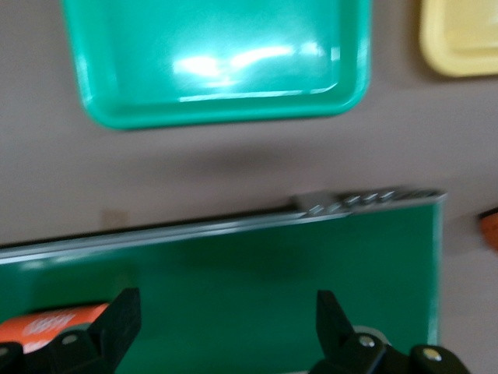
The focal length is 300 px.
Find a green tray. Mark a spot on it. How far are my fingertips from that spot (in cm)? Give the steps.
Where the fingertips would meet: pixel (231, 298), depth ~ 16.4 cm
Green tray: pixel (159, 62), depth ~ 27.8 cm
Forward = object depth - fingertip depth = 27.8 - 16.4 = 11.4 cm
Right of the fingertips ~ -7.4 cm
Down from the fingertips ~ -17.6 cm
Total distance = sqrt(forward**2 + right**2 + down**2) = sqrt(11.4**2 + (-7.4)**2 + (-17.6)**2) = 22.2 cm
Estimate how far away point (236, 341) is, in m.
0.27
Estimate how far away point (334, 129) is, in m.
0.29
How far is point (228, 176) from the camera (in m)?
0.31
